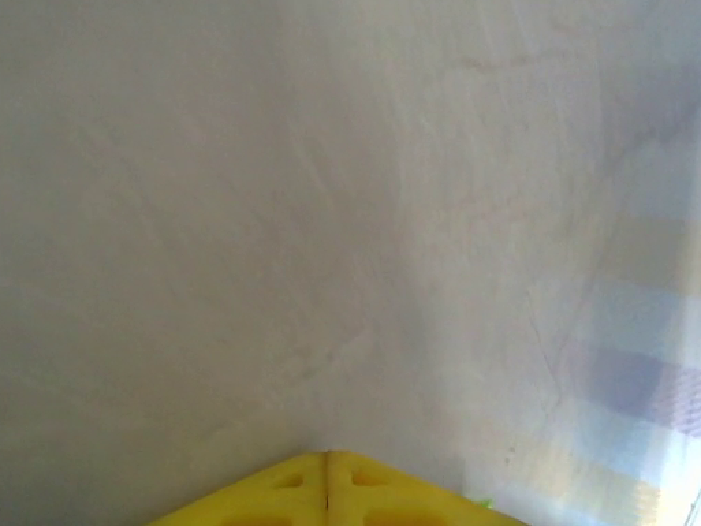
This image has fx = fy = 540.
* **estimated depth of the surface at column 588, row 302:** 19 cm
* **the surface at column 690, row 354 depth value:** 37 cm
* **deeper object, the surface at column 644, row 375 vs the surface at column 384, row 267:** the surface at column 644, row 375
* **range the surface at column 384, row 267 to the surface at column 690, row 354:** 36 cm
